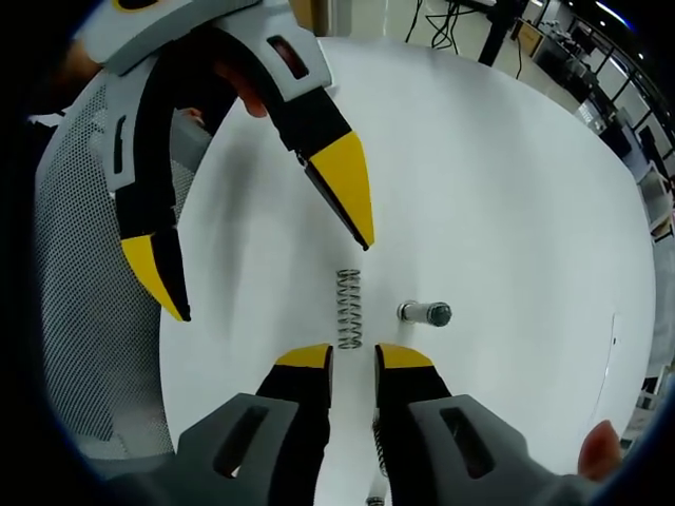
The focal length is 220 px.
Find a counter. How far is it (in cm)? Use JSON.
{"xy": [506, 158], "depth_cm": 18.1}
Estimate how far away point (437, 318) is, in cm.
8.7
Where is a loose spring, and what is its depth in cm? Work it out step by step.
Position in the image: (348, 308)
Opposite edges: (348, 269), (349, 349)
Span in pixels = √((349 − 348)² + (349 − 269)²) = 80 px
Actual span ≈ 5.4 cm
Depth = focal length × actual span / span in pixels = 220 × 5.4 / 80 = 14.8 cm
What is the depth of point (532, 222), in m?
0.16
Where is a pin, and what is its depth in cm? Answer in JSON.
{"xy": [424, 312], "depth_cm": 9.5}
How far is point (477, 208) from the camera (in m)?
0.16
